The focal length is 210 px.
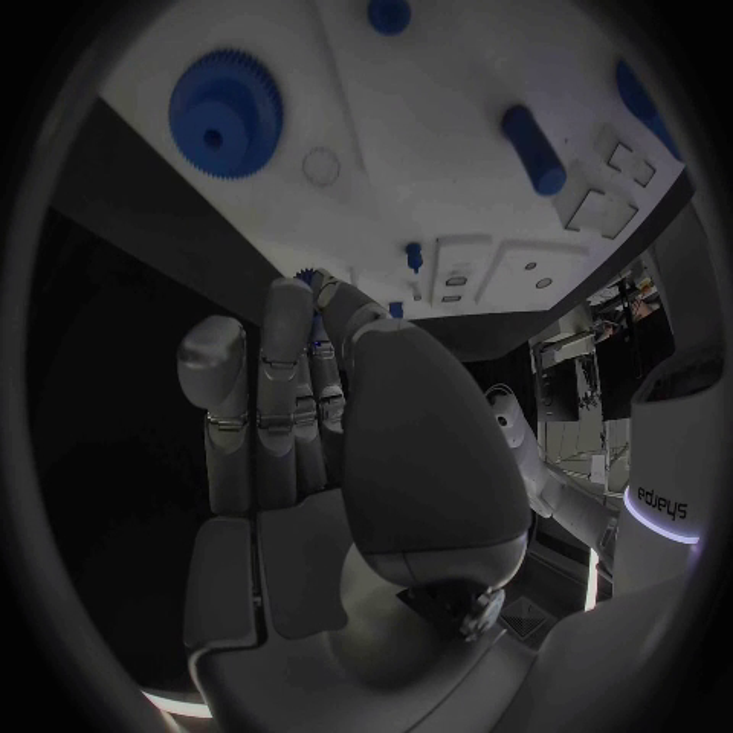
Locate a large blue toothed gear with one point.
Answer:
(226, 112)

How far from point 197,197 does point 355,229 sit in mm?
128

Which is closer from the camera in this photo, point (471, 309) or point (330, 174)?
point (330, 174)

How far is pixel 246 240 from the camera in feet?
0.515

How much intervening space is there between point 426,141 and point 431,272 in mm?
138

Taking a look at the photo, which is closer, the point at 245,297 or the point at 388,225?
the point at 388,225

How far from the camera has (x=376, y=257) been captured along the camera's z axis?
18.7 cm

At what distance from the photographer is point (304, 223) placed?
0.472ft

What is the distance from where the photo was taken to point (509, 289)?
215mm

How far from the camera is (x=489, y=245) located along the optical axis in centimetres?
15.0

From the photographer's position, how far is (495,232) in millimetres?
143

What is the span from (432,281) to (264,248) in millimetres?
178

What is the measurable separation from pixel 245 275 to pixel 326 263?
0.324 ft

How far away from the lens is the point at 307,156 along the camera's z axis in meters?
0.095

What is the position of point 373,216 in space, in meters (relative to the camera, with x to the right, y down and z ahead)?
(0.009, -0.092, 0.141)

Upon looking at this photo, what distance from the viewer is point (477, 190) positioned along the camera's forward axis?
110 mm

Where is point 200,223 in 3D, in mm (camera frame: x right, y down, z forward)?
(-137, -97, 126)

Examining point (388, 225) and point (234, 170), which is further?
point (388, 225)
